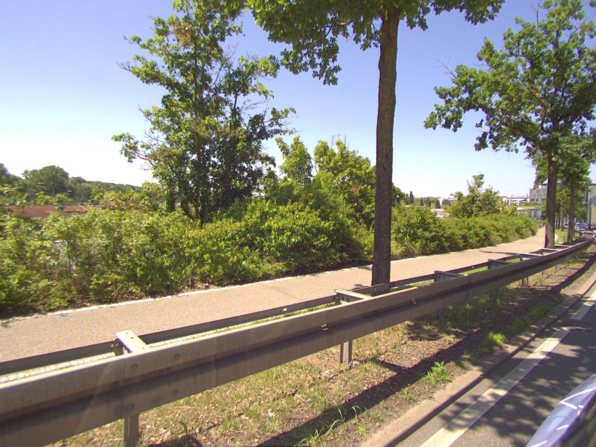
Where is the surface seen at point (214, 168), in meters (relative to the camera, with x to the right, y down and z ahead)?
(-2.28, -1.43, 9.84)

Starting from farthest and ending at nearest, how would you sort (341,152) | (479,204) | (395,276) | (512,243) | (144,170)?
(479,204)
(512,243)
(341,152)
(144,170)
(395,276)

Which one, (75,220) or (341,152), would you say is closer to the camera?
(75,220)

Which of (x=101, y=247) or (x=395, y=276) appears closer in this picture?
(x=101, y=247)

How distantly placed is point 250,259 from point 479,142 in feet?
35.5

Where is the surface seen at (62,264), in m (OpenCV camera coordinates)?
(-3.66, 0.62, 5.55)

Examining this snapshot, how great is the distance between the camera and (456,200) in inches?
1305

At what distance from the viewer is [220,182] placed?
390 inches

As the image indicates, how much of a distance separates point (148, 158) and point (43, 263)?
3307 millimetres

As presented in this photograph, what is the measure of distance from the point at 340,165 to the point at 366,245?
427cm

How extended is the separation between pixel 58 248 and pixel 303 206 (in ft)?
18.6

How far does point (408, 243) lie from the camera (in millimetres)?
12153

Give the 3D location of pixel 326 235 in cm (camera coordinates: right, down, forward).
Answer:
(68, 29, 904)

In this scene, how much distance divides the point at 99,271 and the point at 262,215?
416 cm

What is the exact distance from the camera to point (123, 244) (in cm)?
589

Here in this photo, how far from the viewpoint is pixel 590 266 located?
11173mm

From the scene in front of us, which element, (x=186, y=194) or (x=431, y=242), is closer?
(x=186, y=194)

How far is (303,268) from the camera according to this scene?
8349 mm

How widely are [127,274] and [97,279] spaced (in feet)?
2.10

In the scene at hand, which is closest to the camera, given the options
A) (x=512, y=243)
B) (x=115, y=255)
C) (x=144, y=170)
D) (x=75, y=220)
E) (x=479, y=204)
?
(x=75, y=220)

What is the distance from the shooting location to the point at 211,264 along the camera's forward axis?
6773 millimetres

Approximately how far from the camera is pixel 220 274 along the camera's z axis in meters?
6.74

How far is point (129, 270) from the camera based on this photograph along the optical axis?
19.9 feet
